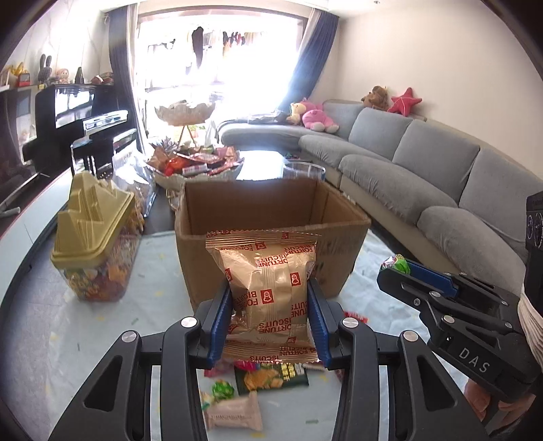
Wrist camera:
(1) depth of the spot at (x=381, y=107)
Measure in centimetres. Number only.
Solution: 166
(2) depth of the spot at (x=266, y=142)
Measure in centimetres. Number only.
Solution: 183
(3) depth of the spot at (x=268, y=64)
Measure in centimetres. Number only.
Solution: 270
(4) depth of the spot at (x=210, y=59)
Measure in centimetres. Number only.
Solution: 228
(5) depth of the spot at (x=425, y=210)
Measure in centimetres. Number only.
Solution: 77
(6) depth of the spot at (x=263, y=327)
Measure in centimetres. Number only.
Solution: 9
